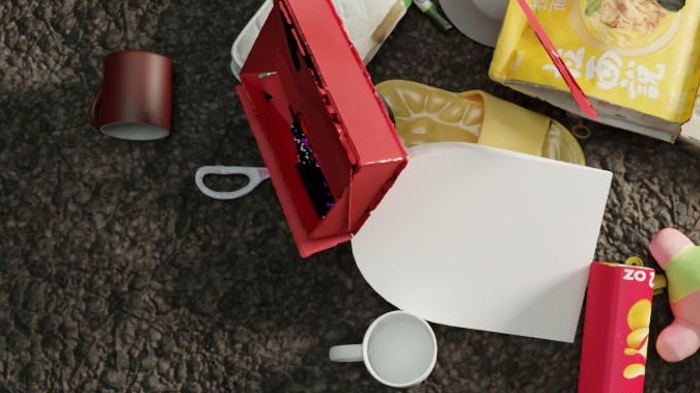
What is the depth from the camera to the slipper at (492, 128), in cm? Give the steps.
Edges: (376, 85), (583, 163)
Physical span parallel to the image plane ~ 24.7 cm
Apparent span = sqrt((583 - 376)**2 + (163 - 85)**2) = 221 px
Focal length ~ 950 px
Distance from the camera = focal length * physical span / apparent span = 950 * 24.7 / 221 = 106.2 cm
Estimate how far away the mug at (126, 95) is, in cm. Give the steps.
Edges: (131, 50), (131, 140)
Physical span parallel to the image plane ~ 10.1 cm
Apparent span = 140 - 50 = 90 px
Distance from the camera = focal length * physical span / apparent span = 950 * 10.1 / 90 = 106.6 cm
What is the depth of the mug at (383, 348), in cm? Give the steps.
Edges: (329, 351), (437, 350)
Physical span parallel to the image plane ~ 11.2 cm
Apparent span = sqrt((437 - 329)**2 + (351 - 350)**2) = 108 px
Distance from the camera = focal length * physical span / apparent span = 950 * 11.2 / 108 = 98.5 cm
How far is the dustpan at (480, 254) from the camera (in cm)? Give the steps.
Edges: (351, 239), (586, 287)
Physical span parallel to the image plane ~ 25.7 cm
Apparent span = sqrt((586 - 351)**2 + (287 - 239)**2) = 240 px
Distance from the camera = focal length * physical span / apparent span = 950 * 25.7 / 240 = 101.7 cm
